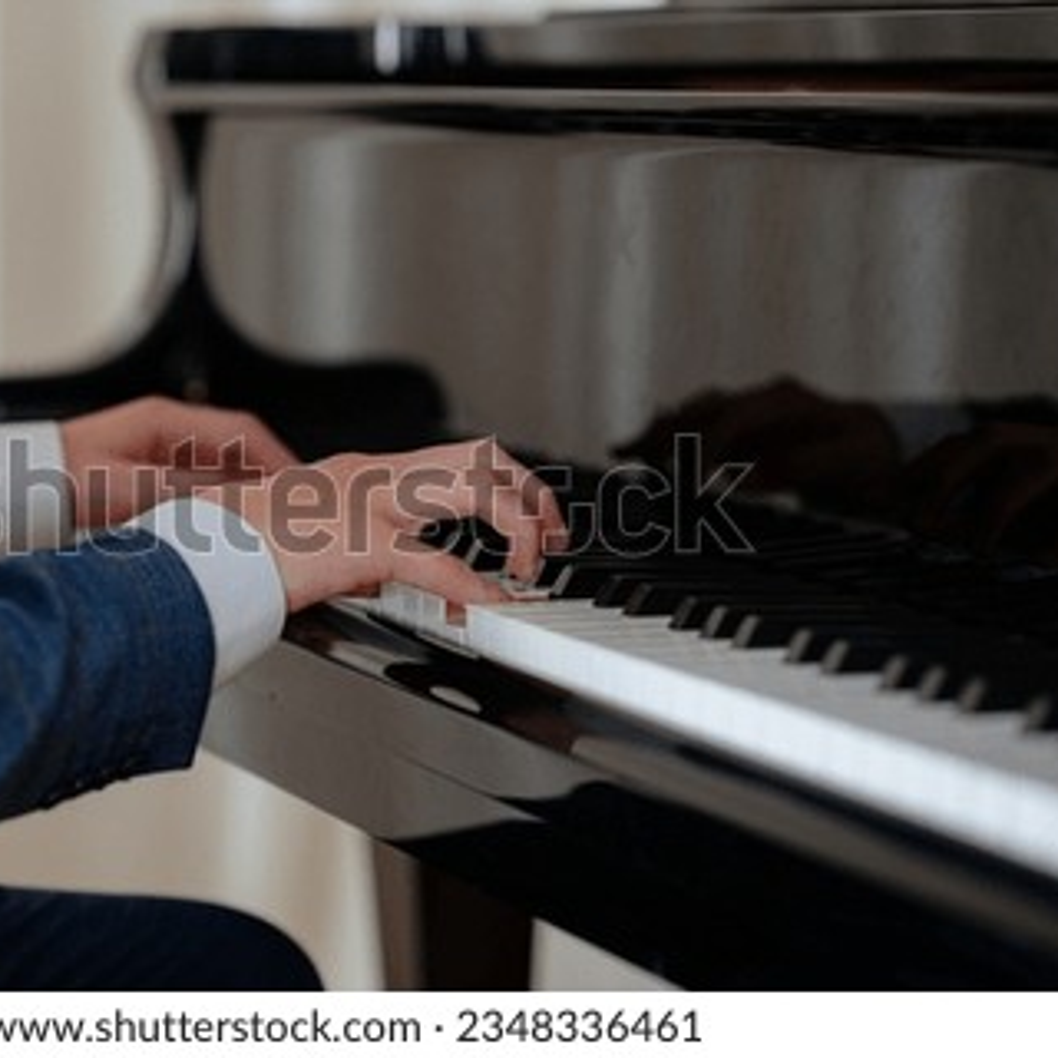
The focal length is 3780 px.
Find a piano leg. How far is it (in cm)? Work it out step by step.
Pixel: (444, 930)
Endpoints: (375, 884), (527, 986)
Size in pixels = sqrt((527 - 375)^2 + (986 - 884)^2) = 183 px
Physical size ≈ 14.9 cm
Depth = focal length * physical size / size in pixels = 3780 * 14.9 / 183 = 307.8 cm
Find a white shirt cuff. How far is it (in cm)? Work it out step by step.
Pixel: (226, 576)
Endpoints: (186, 500), (262, 652)
Size in pixels = sqrt((262 - 186)^2 + (652 - 500)^2) = 170 px
Physical size ≈ 9.7 cm
Depth = focal length * physical size / size in pixels = 3780 * 9.7 / 170 = 215.7 cm
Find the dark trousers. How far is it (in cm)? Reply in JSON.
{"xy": [47, 943], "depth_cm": 251.2}
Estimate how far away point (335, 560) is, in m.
2.206
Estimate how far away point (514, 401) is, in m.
2.755
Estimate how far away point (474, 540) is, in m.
2.499
